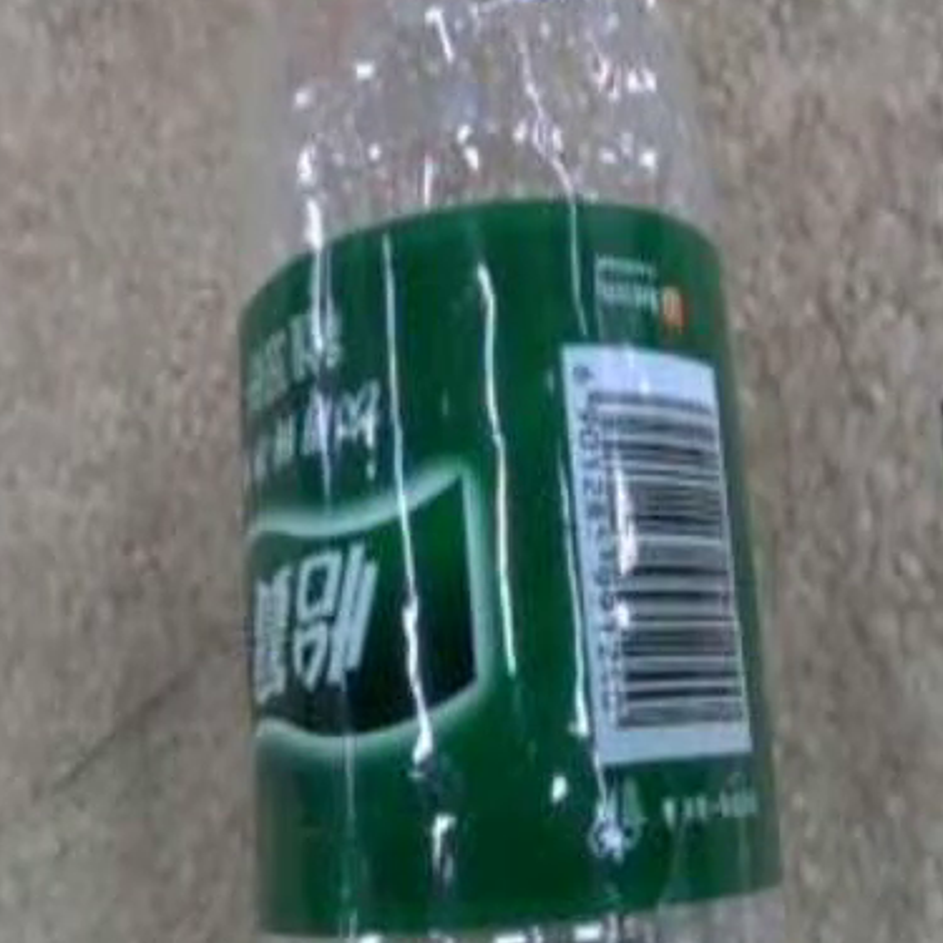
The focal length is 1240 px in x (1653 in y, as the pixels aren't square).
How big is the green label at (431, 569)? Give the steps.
Physical size ≈ 5.3 cm
Opposite edges: (249, 581), (748, 549)
Apparent size = √((748 − 249)² + (581 − 549)²) = 500 px
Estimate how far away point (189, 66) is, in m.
0.207
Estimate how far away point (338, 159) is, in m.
0.134
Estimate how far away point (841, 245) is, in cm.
18.1
